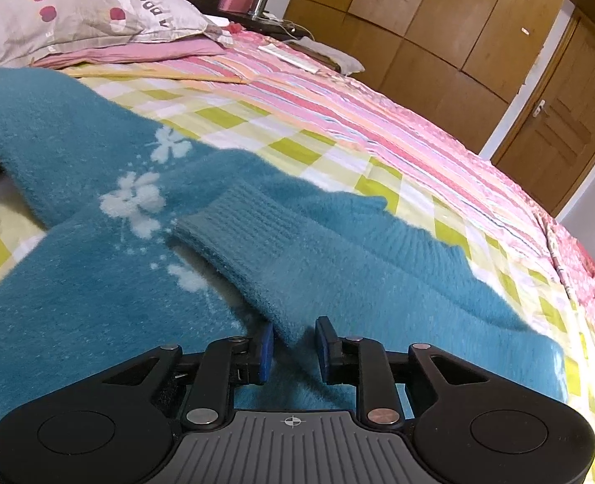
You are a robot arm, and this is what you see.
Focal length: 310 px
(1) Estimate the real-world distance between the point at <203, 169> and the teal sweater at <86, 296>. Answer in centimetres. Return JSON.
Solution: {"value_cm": 13.6}
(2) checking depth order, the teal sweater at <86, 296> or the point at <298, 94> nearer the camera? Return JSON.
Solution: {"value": "teal sweater at <86, 296>"}
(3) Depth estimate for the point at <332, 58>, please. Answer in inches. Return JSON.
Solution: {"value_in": 44.2}
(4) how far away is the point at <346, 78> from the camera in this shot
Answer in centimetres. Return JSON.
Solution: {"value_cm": 100.0}
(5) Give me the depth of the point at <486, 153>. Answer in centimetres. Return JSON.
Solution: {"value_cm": 208.2}
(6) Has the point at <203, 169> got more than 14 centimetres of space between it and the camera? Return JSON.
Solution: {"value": true}
